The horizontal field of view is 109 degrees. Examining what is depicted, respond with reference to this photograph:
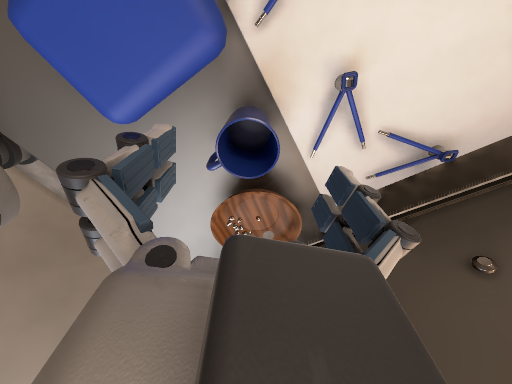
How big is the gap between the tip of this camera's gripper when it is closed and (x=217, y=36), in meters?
0.18

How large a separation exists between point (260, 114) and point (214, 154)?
0.11 meters

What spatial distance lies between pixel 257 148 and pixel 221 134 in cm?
10.5

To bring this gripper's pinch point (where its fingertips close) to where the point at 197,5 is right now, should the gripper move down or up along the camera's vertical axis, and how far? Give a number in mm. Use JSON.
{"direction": "up", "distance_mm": 184}

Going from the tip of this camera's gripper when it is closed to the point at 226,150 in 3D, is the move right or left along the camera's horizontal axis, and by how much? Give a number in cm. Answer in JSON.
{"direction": "left", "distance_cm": 4.5}

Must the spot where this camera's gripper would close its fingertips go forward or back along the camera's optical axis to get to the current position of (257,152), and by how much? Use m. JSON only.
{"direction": "forward", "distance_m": 0.185}

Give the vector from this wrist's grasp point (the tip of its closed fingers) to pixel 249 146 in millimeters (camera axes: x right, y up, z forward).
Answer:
(-10, 70, 192)

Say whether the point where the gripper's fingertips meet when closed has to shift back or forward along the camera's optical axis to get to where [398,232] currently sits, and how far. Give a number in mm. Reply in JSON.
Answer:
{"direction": "back", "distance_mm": 60}

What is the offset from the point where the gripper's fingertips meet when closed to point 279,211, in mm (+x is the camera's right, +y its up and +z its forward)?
(57, -60, 281)

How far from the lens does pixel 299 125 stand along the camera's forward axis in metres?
0.32

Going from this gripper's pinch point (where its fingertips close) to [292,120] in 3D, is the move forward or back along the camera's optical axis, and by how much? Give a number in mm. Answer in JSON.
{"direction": "forward", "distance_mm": 165}

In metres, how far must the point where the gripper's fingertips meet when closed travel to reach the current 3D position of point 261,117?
0.13

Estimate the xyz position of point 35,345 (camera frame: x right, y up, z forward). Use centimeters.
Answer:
(-117.4, -81.7, 98.3)

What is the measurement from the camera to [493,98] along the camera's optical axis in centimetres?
29.6

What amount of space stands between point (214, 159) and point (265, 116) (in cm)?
10.9

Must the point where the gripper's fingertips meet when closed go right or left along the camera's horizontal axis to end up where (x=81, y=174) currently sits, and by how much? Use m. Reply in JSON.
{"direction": "left", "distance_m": 0.062}

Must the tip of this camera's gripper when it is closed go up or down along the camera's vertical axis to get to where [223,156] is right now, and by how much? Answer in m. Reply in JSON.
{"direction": "up", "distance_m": 0.038}

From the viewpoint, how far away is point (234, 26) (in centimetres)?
24.9

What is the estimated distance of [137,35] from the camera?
8.18 inches

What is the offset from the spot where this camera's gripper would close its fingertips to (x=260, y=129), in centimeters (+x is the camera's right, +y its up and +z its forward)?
(1.0, 9.5, 17.4)
